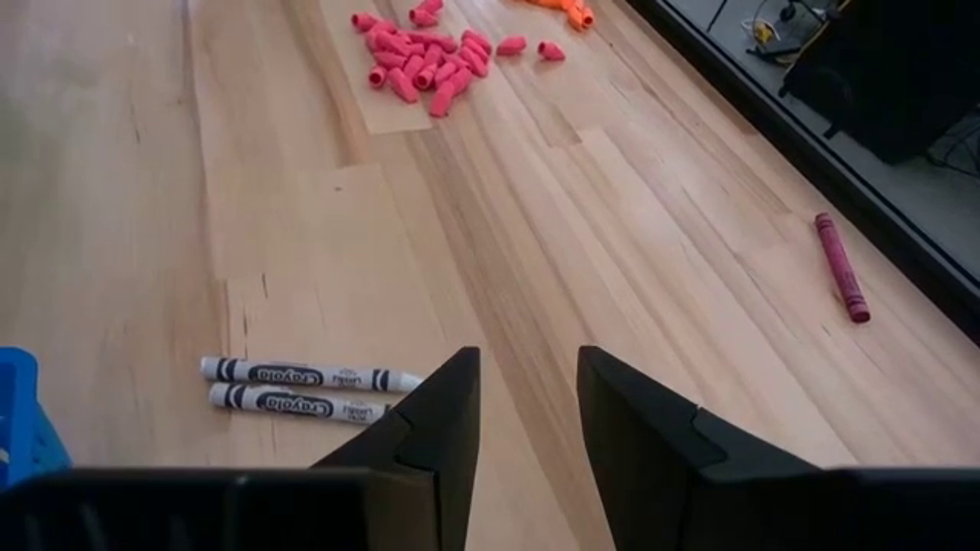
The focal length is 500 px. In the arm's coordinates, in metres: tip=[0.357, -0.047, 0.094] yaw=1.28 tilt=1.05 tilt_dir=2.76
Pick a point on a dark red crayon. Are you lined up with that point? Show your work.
Dark red crayon: at (832, 242)
Going straight down, the gripper lands at: (474, 498)
Gap right in the picture ≈ 0.223 m
Gap up in the picture ≈ 0.159 m
Picture right, in the arm's axes = (cos(yaw), sin(yaw)) = (cos(1.28), sin(1.28)) = (0.287, 0.958)
Picture up, in the arm's axes = (-sin(yaw), cos(yaw)) = (-0.958, 0.287)
Move = gap right * picture right + gap up * picture up = 0.223 * (0.287, 0.958) + 0.159 * (-0.958, 0.287) = (-0.088, 0.259) m
Target = tip + move = (0.357, -0.047) + (-0.088, 0.259) = (0.269, 0.212) m
Distance to move = sqrt((-0.088)^2 + 0.259^2) = 0.274 m
Lined up (within 0.02 m)? 0.274 >= 0.02, so no
